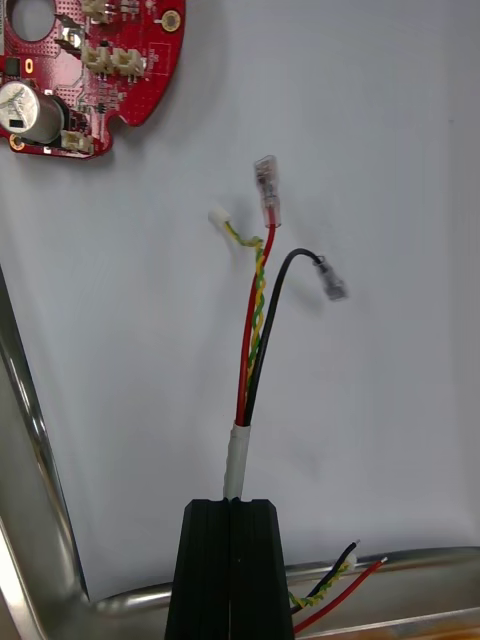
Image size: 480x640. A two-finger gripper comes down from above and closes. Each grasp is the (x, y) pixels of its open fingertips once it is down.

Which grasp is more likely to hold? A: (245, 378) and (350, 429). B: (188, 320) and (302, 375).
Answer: B

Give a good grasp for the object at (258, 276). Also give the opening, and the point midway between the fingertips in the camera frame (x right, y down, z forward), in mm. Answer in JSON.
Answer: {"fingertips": [[207, 320], [304, 335]], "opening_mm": 38, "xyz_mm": [9, 3, 153]}

